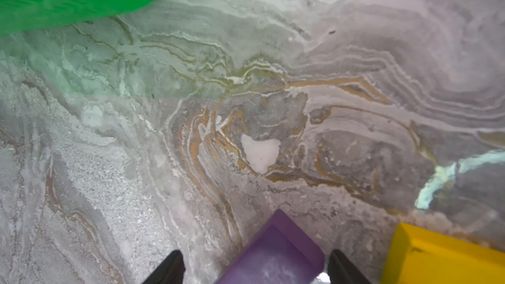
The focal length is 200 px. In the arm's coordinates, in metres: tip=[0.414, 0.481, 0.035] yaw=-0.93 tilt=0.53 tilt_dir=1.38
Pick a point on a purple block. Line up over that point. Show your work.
Purple block: pixel (267, 279)
Where the gripper would land: (255, 262)
Offset right in the picture ≈ 0.005 m
Offset up in the picture ≈ -0.008 m
Picture right, in the arm's axes = (cos(yaw), sin(yaw)) = (cos(-0.93), sin(-0.93)) = (0.598, -0.802)
Picture up, in the arm's axes = (-sin(yaw), cos(yaw)) = (0.802, 0.598)
Move = offset right * picture right + offset up * picture up = 0.005 * (0.598, -0.802) + (-0.008) * (0.802, 0.598) = (-0.003, -0.009) m
New position = tip + move = (0.414, 0.481) + (-0.003, -0.009) = (0.411, 0.472) m
Length of the move = sqrt((-0.003)^2 + (-0.009)^2) = 0.009 m
Lined up before the move (within 0.02 m)? 0.009 < 0.02, so yes
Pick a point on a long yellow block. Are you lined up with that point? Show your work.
Long yellow block: pixel (460, 276)
Where the gripper would land: (255, 262)
Offset right in the picture ≈ 0.073 m
Offset up in the picture ≈ 0.013 m (measured parallel to the ground, though from here the point appears below the landing spot)
Picture right, in the arm's axes = (cos(yaw), sin(yaw)) = (cos(-0.93), sin(-0.93)) = (0.598, -0.802)
Picture up, in the arm's axes = (-sin(yaw), cos(yaw)) = (0.802, 0.598)
Move = offset right * picture right + offset up * picture up = 0.073 * (0.598, -0.802) + 0.013 * (0.802, 0.598) = (0.054, -0.051) m
New position = tip + move = (0.414, 0.481) + (0.054, -0.051) = (0.468, 0.430) m
Length of the move = sqrt(0.054^2 + (-0.051)^2) = 0.074 m
Lined up (within 0.02 m)? 0.074 >= 0.02, so no
